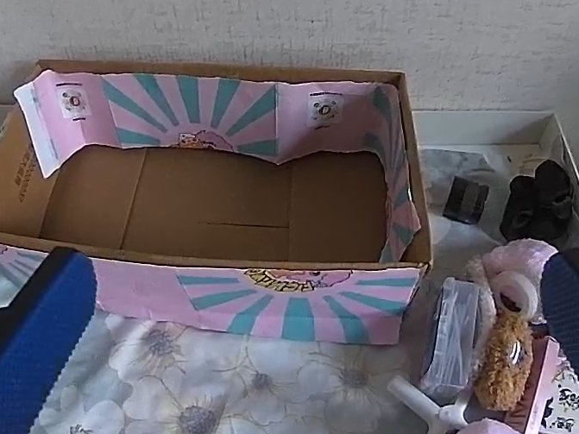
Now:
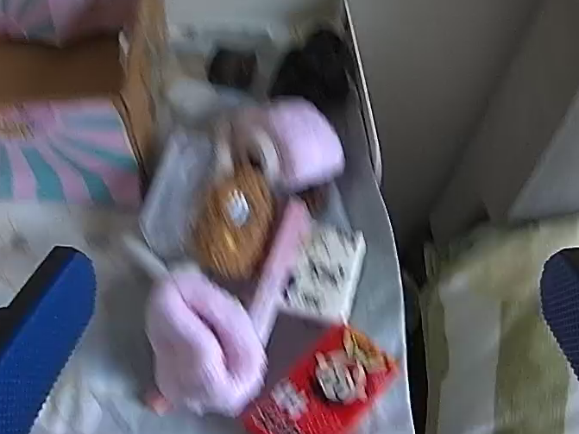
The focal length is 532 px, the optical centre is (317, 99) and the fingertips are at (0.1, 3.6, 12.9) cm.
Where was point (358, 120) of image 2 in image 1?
out of view
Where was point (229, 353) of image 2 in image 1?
out of view
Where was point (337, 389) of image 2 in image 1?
out of view
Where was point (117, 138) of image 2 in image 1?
[404, 293]
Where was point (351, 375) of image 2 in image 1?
out of view
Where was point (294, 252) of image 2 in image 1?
[551, 383]
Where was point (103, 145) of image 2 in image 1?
[384, 297]
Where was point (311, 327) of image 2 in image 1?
out of view
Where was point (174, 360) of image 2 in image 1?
out of view
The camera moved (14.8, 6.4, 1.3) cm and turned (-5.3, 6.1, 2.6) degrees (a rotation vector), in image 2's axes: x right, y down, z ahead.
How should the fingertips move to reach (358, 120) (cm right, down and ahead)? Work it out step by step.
In image 1: out of view, so can't triangulate
Estimated depth: about 39.2 cm
Right of the camera = (x - centre x) * depth / focal length = (358 - 317) * 39.2 / 532 = 3.0 cm
Down from the camera = (y - centre y) * depth / focal length = (120 - 99) * 39.2 / 532 = 1.5 cm
From the fingertips = (right, down, depth) - fingertips = (3.0, 1.5, 39.2) - (0.1, 3.6, 12.9) = (2.9, -2.1, 26.3) cm
Between the fingers? no
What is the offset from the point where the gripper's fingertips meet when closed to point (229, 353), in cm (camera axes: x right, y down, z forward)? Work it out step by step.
In image 1: out of view, so can't triangulate
Estimated depth: about 24.8 cm
Right of the camera: about -4.5 cm
Down from the camera: about 13.0 cm
From the fingertips = (right, down, depth) - fingertips = (-4.5, 13.0, 24.8) - (0.1, 3.6, 12.9) = (-4.6, 9.4, 11.9) cm
Between the fingers? no
